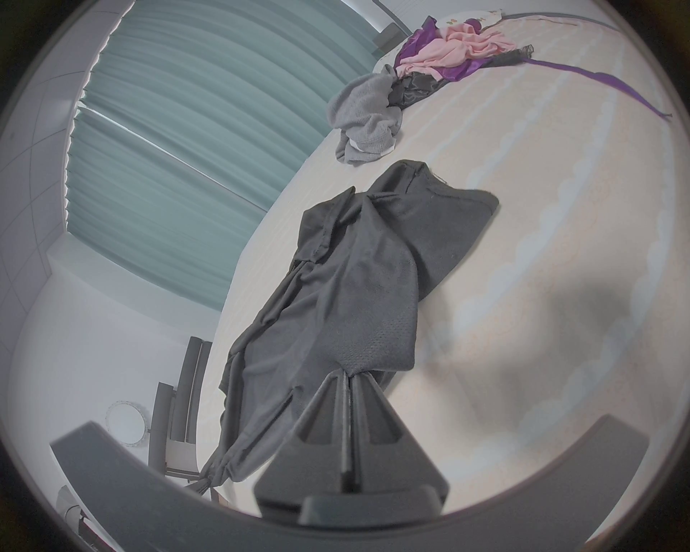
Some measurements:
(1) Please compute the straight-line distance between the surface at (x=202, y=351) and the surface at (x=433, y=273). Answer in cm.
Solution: 258.8 cm
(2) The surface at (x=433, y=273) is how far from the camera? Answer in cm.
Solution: 12.8 cm
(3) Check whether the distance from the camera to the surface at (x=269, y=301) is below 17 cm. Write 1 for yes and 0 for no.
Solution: 0
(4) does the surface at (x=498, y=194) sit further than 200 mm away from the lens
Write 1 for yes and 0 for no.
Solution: 0
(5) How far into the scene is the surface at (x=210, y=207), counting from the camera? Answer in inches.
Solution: 54.2 in
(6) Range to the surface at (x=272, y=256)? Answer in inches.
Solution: 20.0 in
